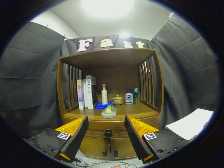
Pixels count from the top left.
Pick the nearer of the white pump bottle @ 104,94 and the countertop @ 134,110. The countertop is closer to the camera.
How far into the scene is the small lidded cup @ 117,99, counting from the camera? 57.4 cm.
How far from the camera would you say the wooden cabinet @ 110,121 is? Somewhere near 30.5 cm.
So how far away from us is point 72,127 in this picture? Roughly 8.2 cm from the viewpoint.
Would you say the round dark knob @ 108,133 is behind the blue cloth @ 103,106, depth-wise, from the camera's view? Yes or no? no
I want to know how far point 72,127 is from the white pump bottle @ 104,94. Somewhere around 48.8 cm.
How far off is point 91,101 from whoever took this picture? I'd say 49.4 cm.
